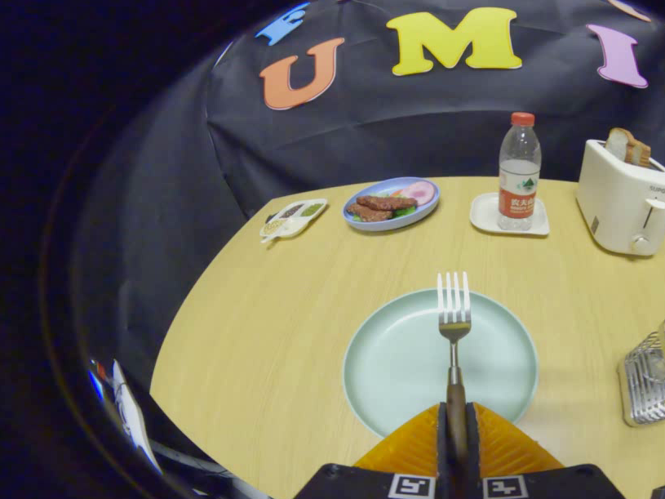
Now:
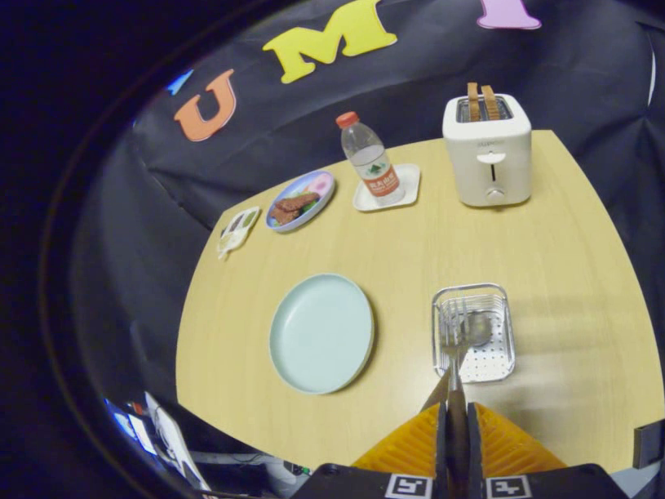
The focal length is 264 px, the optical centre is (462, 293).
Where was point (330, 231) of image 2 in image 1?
[438, 243]
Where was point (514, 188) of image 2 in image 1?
[655, 240]
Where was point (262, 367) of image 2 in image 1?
[305, 397]
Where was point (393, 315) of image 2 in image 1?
[546, 354]
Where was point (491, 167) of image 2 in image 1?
[649, 213]
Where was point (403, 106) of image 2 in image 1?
hidden
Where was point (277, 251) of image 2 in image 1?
[353, 250]
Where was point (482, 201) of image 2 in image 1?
[623, 246]
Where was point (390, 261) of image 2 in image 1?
[531, 291]
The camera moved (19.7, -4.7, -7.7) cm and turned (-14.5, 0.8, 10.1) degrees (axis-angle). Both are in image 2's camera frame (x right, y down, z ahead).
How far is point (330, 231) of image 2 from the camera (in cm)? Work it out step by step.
In image 1: (438, 243)
Lens distortion: too large to triangulate
Depth by eye: about 47.4 cm
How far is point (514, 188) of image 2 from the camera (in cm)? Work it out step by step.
In image 1: (655, 240)
Lens distortion: too large to triangulate
Depth by eye: about 37.4 cm
